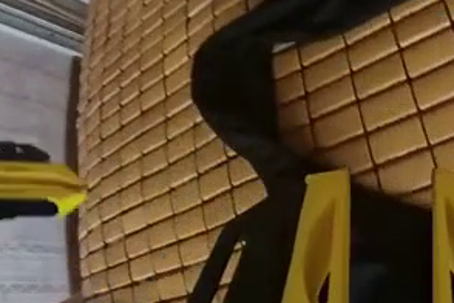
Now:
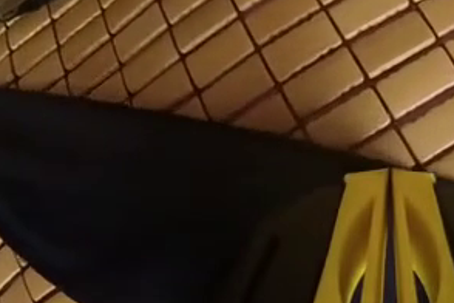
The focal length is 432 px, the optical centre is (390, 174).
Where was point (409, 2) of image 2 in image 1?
out of view
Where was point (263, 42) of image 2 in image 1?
out of view
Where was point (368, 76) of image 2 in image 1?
out of view
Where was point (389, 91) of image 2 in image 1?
out of view
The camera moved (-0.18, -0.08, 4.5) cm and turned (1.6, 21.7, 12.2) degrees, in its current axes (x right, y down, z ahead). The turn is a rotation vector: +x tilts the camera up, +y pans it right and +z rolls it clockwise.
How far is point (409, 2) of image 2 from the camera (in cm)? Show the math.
Match in image 1: out of view, so can't triangulate
Depth by eye ≈ 18.3 cm
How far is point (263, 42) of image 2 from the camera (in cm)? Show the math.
Match in image 1: out of view, so can't triangulate
Depth by eye ≈ 18.5 cm
